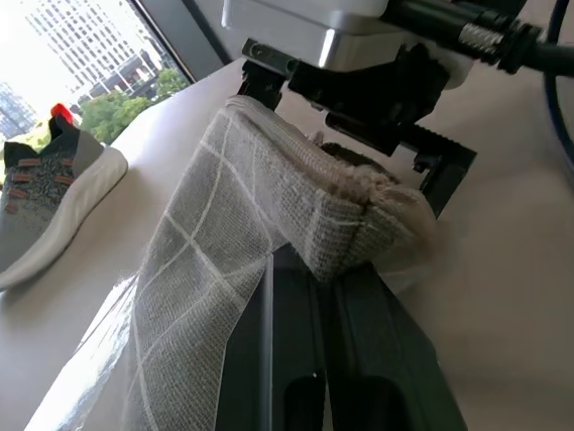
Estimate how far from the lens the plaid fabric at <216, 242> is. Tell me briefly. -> Approximately 12.5 cm.
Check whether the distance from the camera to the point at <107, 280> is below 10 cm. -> No.
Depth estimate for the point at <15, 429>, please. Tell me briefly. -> I'd estimate 22.1 cm.
